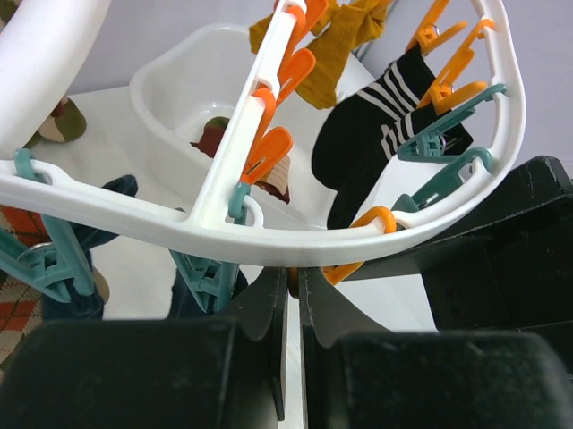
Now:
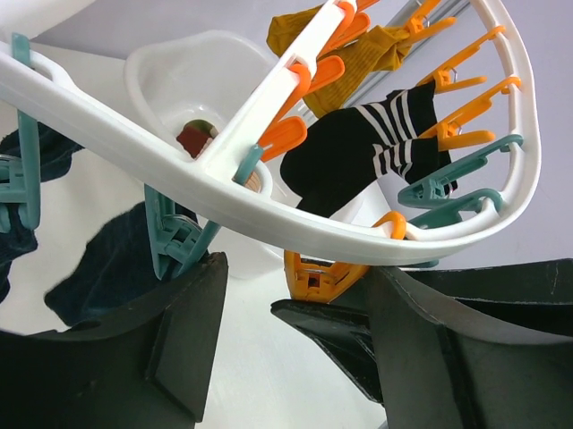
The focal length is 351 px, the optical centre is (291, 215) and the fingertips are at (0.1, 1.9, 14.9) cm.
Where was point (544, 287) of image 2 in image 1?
[524, 193]
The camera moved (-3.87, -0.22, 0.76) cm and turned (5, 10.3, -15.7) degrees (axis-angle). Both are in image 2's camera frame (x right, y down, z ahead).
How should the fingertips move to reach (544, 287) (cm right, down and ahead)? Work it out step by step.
In image 1: (524, 193)
Lens distortion: small
Corrected for the turn = (524, 193) rotated by (-5, -10.3, 15.7) degrees = (437, 274)
Parallax in x = 437 - 544 = -107 px
Pixels from centre = 437 - 291 = 146 px
Depth = (focal length * move right - pixels from centre * move ahead) / parallax = (351 * (-3.87) - 146 * 0.76) / (-107) = (-1358.37 - 110.96) / (-107) = -1469.33 / (-107) = 13.7 cm
Right of the camera: about 10.1 cm
Down from the camera: about 2.9 cm
Offset = (right, down, depth) - fingertips = (10.1, 2.9, 13.7) - (0.1, 1.9, 14.9) = (10.0, 1.0, -1.2) cm
Between the fingers? no
